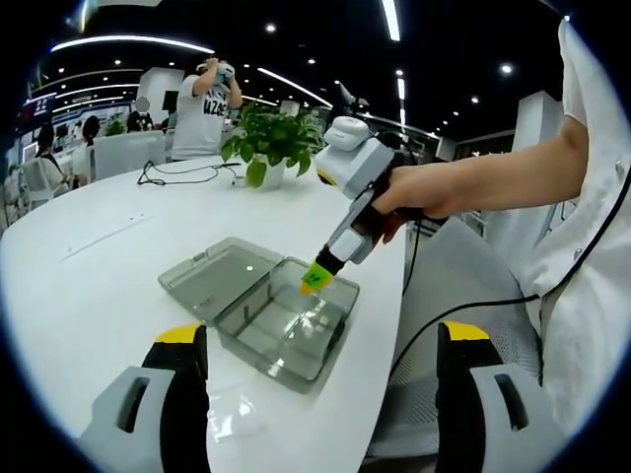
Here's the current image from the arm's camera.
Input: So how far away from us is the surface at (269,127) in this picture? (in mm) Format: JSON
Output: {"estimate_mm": 600}
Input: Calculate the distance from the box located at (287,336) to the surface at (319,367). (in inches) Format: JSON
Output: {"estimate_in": 3.1}
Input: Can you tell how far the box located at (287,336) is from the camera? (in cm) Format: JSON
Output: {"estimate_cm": 23.1}
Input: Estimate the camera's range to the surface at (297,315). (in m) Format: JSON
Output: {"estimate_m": 0.265}
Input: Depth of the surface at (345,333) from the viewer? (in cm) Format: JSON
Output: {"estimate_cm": 25.4}
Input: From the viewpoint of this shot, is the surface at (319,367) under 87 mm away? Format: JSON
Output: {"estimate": false}
